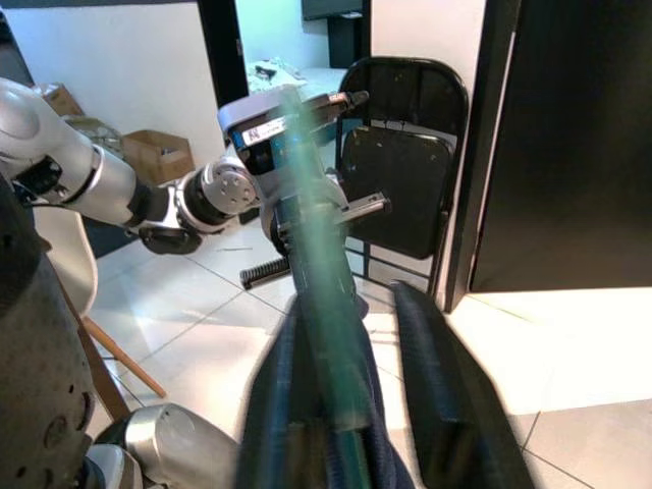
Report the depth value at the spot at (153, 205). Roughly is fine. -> Roughly 0.43 metres from the viewpoint.
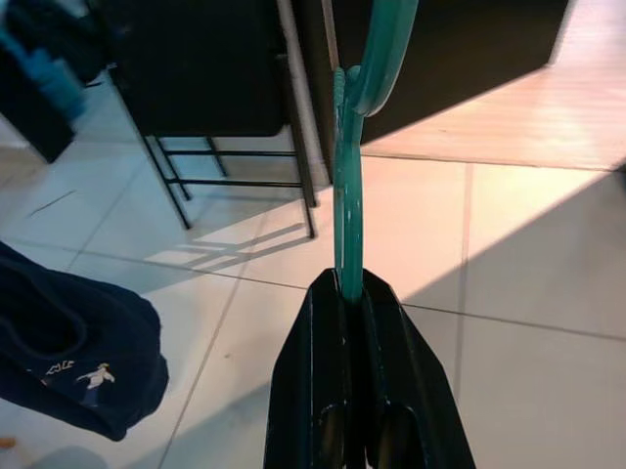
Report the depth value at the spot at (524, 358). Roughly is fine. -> Roughly 0.79 metres from the viewpoint.
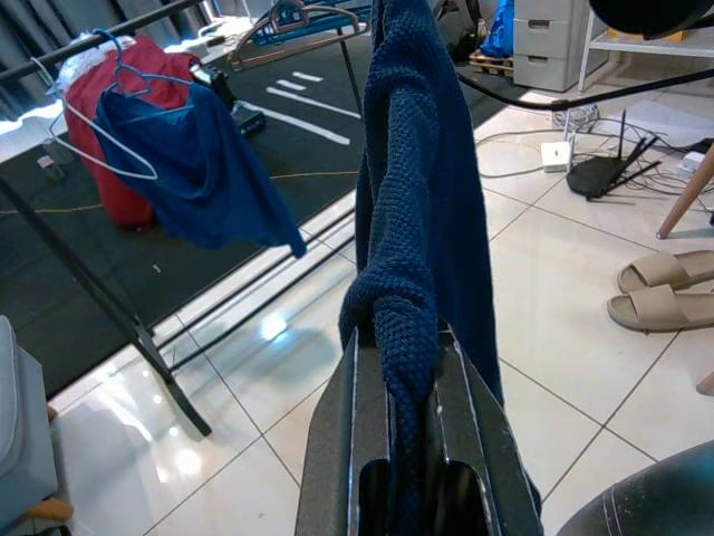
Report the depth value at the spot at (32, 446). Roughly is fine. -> Roughly 0.95 metres from the viewpoint.
